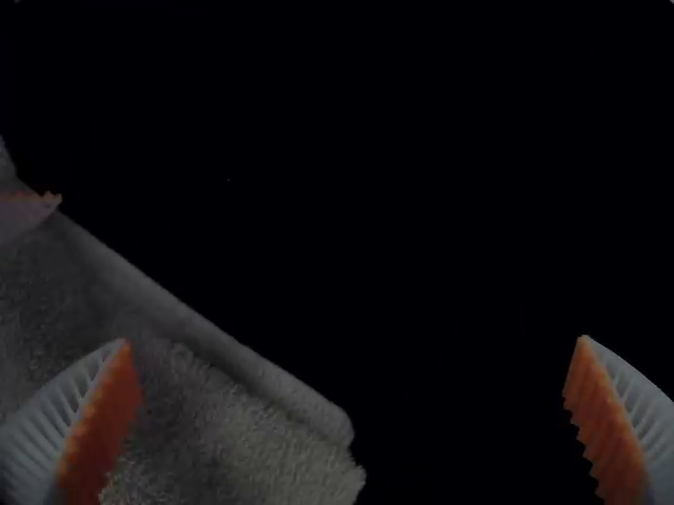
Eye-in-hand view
- What is the depth value of the point at (315,459)? Give it in cm.
= 18.3
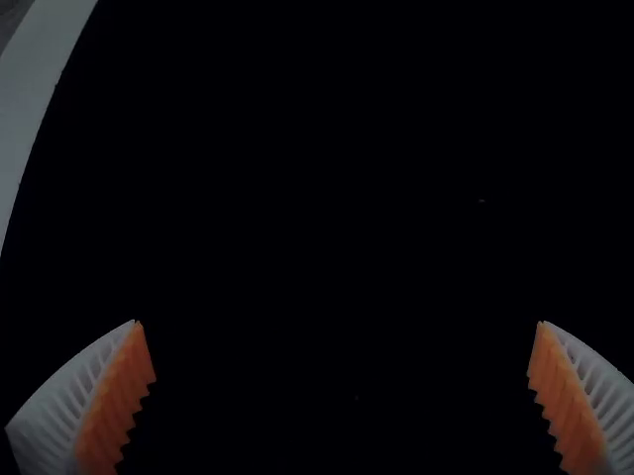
- What is the depth value of the point at (31,91)? Give it in cm.
= 46.1
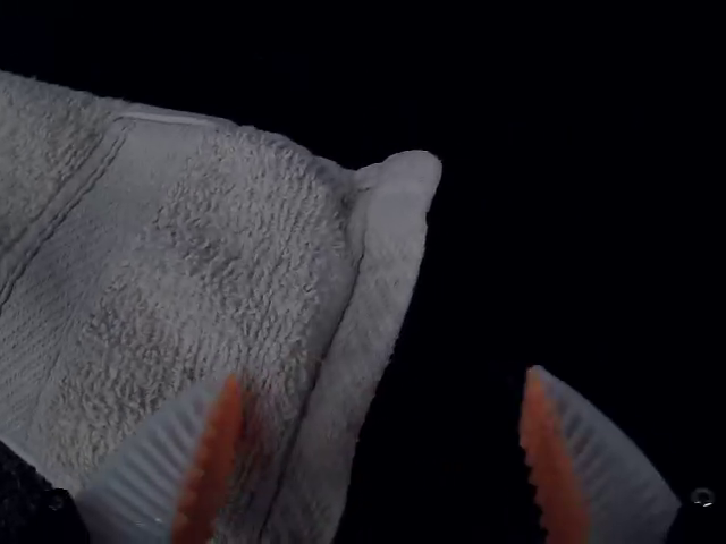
- What is the depth value of the point at (337,312)? Give it in cm.
= 12.3
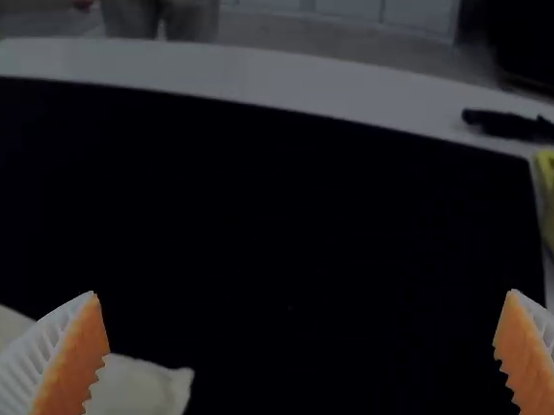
- What is the depth value of the point at (173,72)? Give it in cm.
= 93.2
